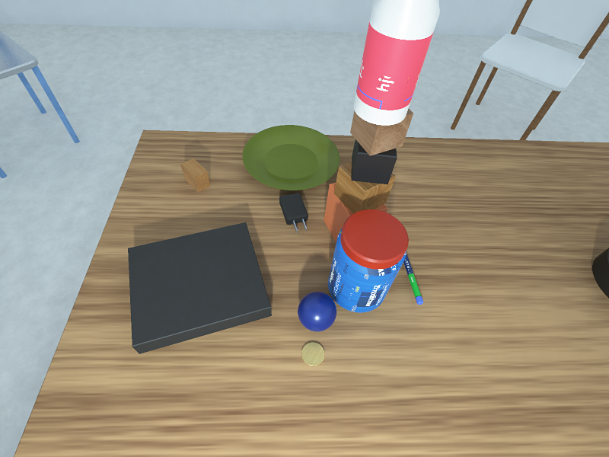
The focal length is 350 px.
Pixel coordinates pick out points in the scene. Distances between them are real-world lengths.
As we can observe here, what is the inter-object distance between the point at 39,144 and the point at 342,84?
6.143 ft

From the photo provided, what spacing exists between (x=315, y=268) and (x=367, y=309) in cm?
8.3

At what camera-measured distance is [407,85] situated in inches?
11.01

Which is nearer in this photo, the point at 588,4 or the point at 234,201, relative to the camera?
the point at 234,201

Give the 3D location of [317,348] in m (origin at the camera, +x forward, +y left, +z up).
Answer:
(0.378, -0.014, -0.129)

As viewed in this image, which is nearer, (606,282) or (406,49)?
(406,49)

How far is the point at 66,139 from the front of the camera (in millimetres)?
1959

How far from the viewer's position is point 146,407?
1.103 feet

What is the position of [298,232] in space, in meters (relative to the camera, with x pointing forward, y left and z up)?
(0.472, 0.009, -0.006)

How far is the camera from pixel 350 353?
0.379 m

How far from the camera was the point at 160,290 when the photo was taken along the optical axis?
38.4 centimetres

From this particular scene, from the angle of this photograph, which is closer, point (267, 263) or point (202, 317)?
point (202, 317)

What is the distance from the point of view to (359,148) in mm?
344

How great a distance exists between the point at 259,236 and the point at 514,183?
408 millimetres

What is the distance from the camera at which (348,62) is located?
2.648 meters

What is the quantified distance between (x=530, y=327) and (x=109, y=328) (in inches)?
18.68

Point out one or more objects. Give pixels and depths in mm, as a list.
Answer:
- ball [317,311]: 362 mm
- block [196,175]: 486 mm
- box [194,286]: 389 mm
- plate [291,158]: 556 mm

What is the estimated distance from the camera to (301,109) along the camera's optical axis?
2256mm
